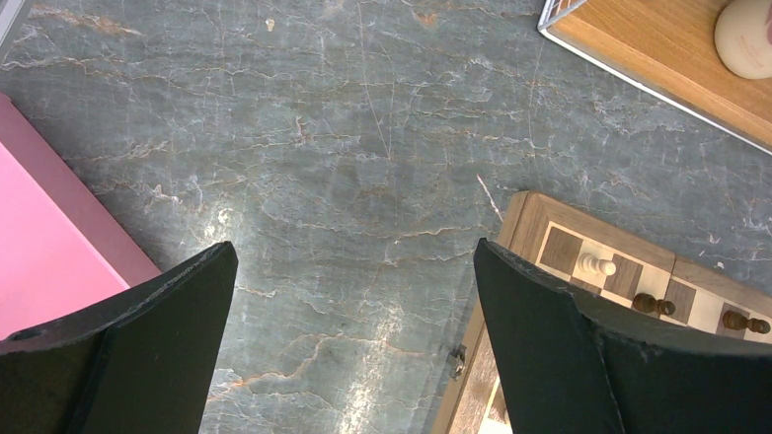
Horizontally speaking, does the pink tray near [38, 255] need to move left or right to be in the middle of the image?
Answer:
right
gripper left or right of the board near [549, 232]?
Answer:
left
